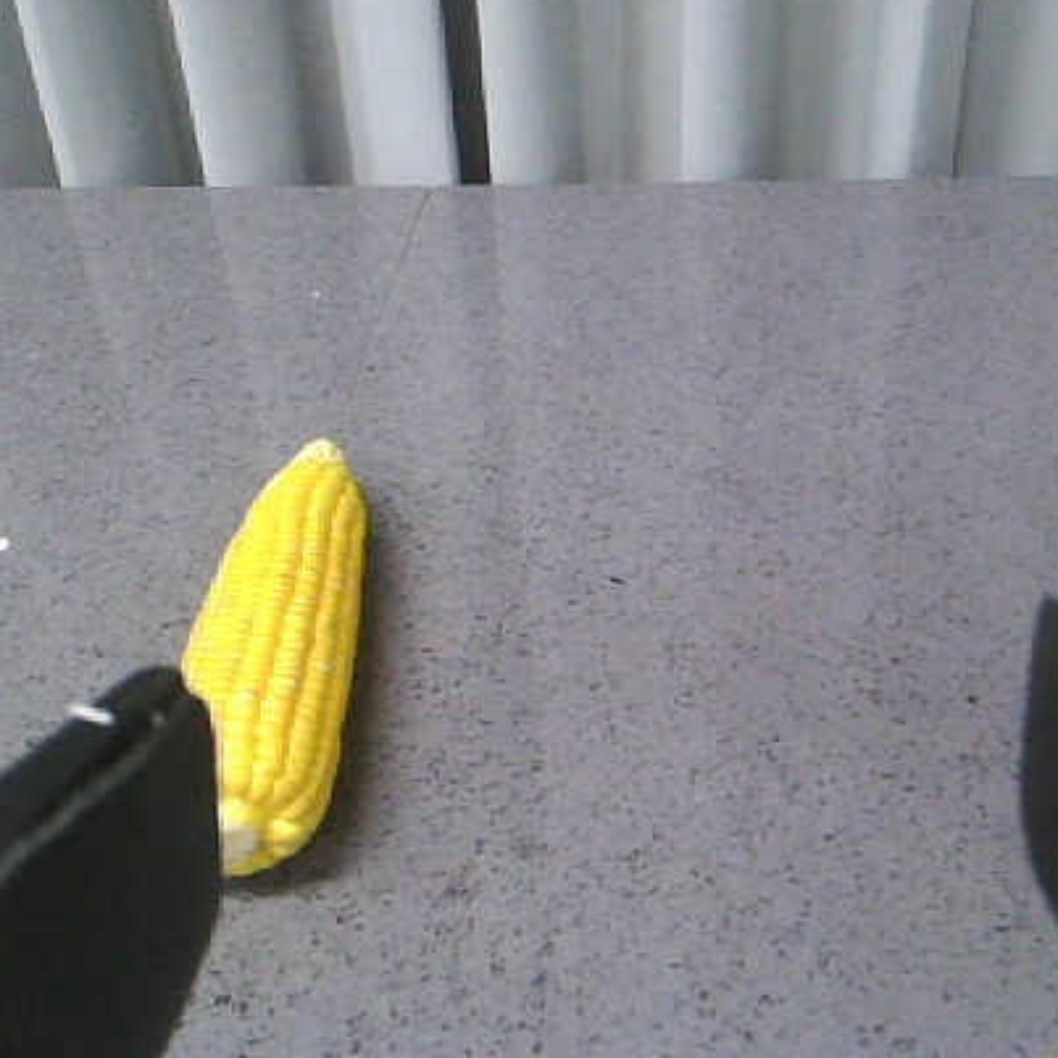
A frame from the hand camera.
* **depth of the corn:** 0.37m.
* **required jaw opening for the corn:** 0.05m.
